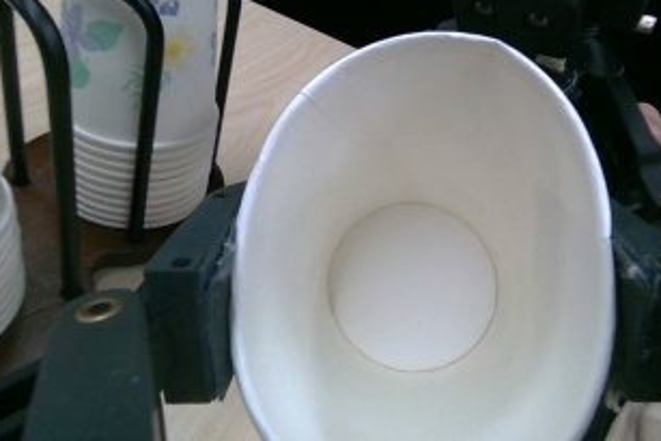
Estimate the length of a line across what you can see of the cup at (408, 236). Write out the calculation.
Actual size ~ 6.2 cm
Edge pixels: (235, 236), (608, 236)
Size in the image = 608 - 235 = 373 px
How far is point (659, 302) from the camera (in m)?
0.066
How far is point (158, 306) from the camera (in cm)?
6.9
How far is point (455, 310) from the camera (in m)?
0.105
